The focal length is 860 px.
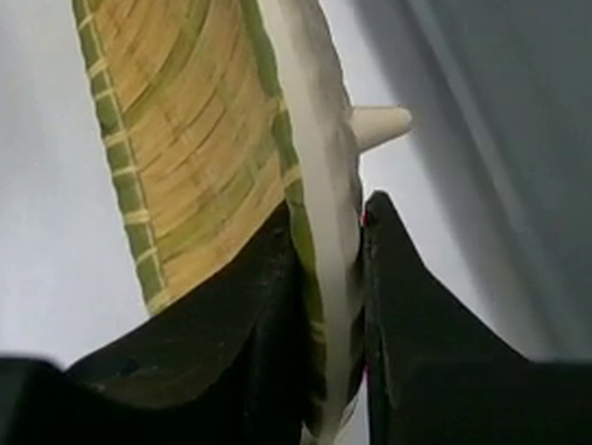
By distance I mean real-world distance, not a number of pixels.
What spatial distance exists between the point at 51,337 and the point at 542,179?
306 mm

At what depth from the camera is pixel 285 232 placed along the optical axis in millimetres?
122

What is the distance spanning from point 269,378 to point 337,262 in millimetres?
43

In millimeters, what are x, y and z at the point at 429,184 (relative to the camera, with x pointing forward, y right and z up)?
(524, 82, 24)

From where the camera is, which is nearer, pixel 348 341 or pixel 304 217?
pixel 348 341

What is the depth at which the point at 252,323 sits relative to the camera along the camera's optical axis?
0.091m

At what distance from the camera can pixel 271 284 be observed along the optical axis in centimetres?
10.2

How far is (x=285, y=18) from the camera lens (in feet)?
0.412

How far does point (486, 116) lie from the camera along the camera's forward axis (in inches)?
15.54

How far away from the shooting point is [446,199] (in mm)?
521

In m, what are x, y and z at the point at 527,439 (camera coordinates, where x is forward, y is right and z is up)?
(0.033, 0.009, -0.008)

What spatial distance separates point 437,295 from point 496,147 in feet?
1.001

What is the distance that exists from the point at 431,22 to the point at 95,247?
0.829 feet

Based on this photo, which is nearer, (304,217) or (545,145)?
(304,217)

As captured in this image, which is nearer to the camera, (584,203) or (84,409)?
(84,409)

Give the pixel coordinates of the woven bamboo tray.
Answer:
(169, 40)

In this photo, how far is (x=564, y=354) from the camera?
363mm

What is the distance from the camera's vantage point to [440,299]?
0.096 meters
